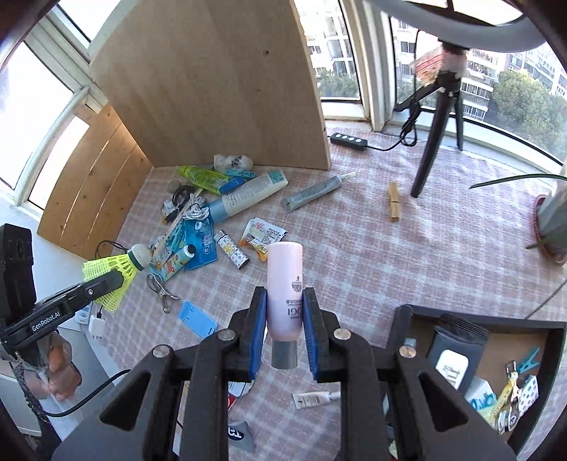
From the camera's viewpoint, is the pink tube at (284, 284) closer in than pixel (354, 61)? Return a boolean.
True
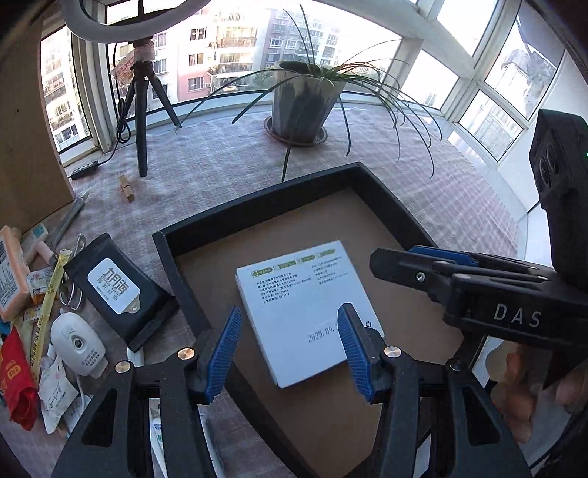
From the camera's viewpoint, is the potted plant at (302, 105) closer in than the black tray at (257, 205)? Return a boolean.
False
